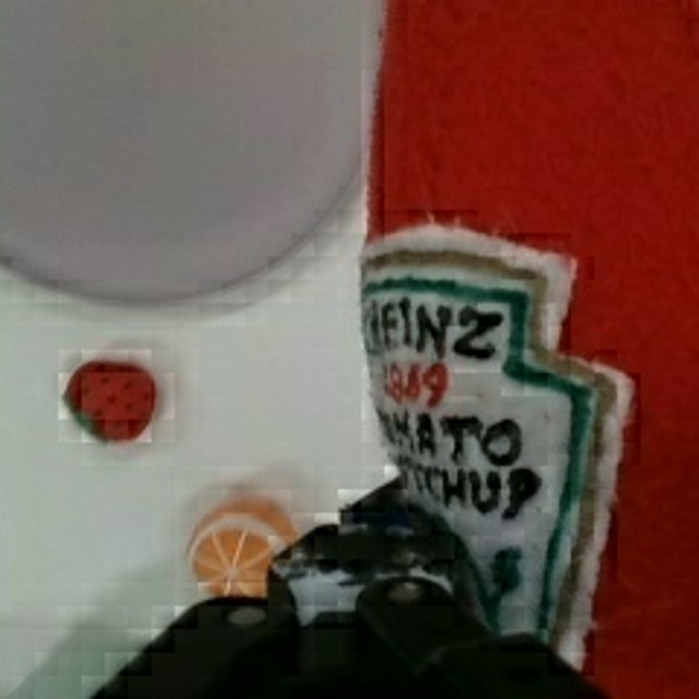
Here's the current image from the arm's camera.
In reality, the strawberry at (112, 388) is 40 mm wide.
